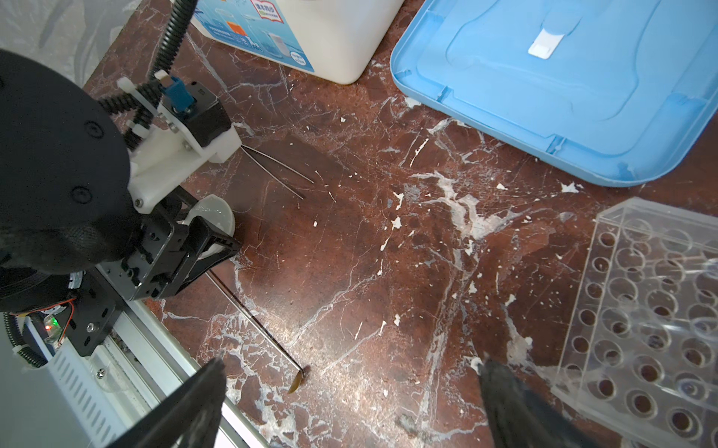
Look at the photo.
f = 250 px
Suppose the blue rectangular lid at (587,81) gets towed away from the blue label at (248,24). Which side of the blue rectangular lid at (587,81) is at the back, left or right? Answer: Left.
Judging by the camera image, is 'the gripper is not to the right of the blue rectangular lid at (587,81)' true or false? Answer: True.
